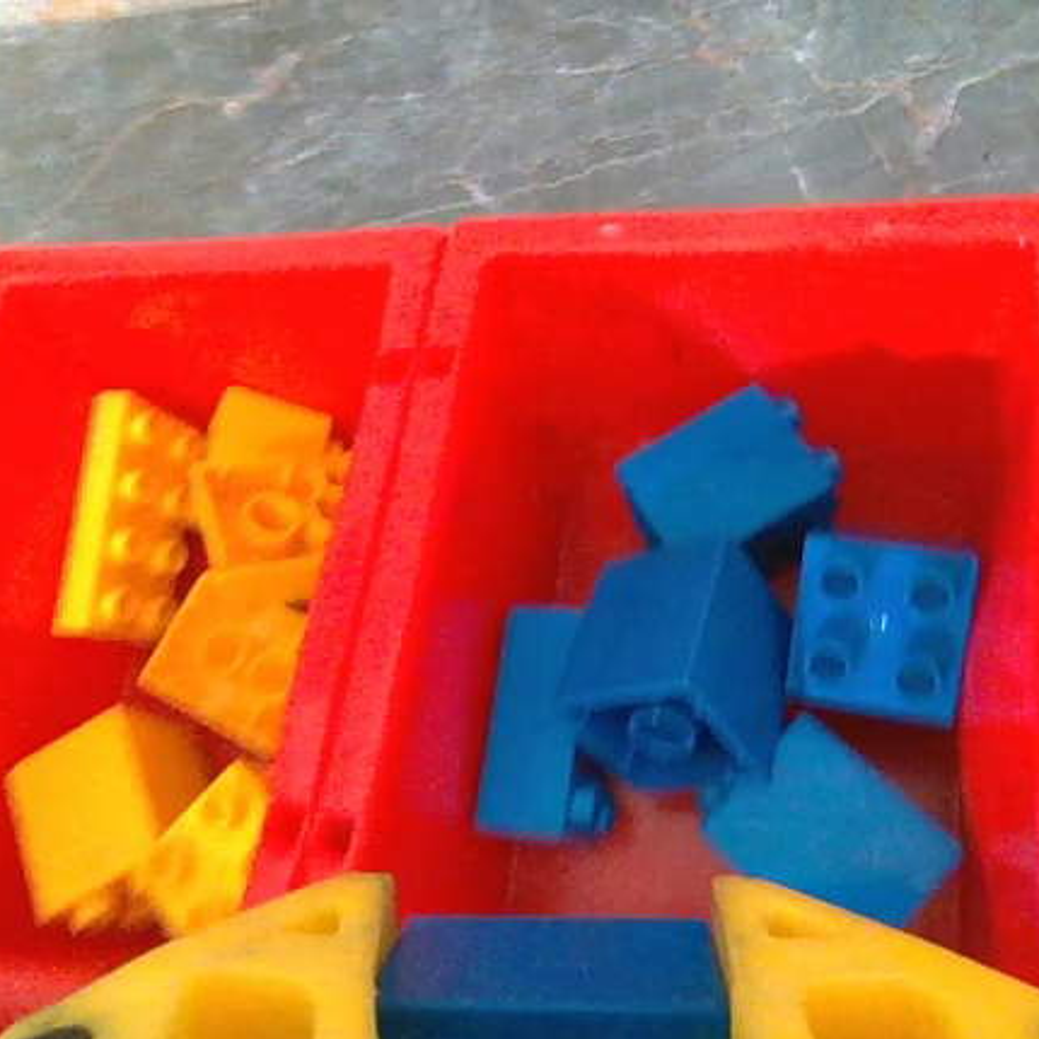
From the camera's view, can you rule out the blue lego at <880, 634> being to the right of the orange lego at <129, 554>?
No.
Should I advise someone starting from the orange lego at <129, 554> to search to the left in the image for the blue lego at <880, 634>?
No.
